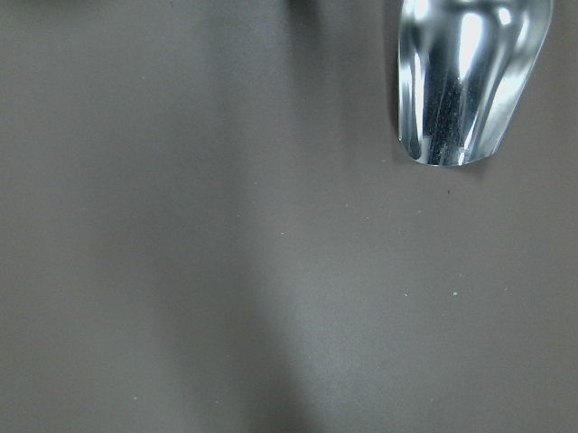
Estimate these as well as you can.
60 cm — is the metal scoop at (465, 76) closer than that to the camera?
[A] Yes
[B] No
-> [A]
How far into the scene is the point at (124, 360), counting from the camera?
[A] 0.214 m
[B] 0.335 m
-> [B]
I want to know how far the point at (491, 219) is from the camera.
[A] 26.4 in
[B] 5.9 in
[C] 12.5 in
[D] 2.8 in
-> [C]
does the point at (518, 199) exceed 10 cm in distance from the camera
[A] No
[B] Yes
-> [B]
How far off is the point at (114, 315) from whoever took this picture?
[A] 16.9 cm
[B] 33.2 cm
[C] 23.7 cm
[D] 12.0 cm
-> [B]
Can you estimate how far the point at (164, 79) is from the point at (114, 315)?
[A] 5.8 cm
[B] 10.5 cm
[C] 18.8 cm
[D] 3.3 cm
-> [C]
